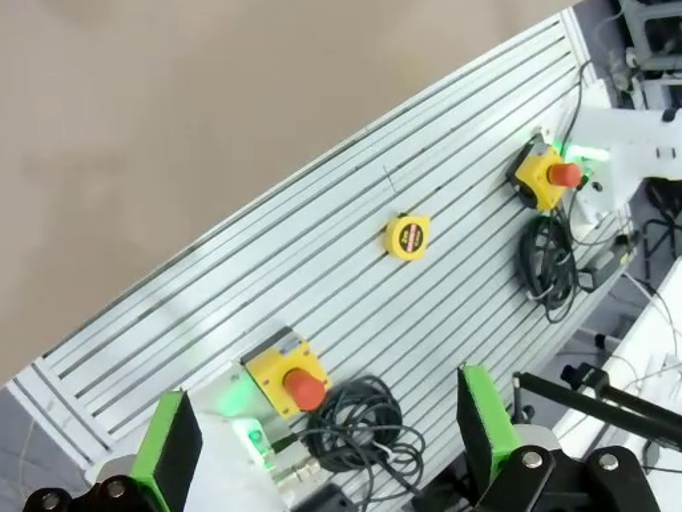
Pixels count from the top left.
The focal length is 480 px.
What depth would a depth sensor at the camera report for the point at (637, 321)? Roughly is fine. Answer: 87 cm
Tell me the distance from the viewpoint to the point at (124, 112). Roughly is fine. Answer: 33 cm
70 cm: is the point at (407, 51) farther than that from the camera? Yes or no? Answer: no
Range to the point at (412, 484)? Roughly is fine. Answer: 70 cm
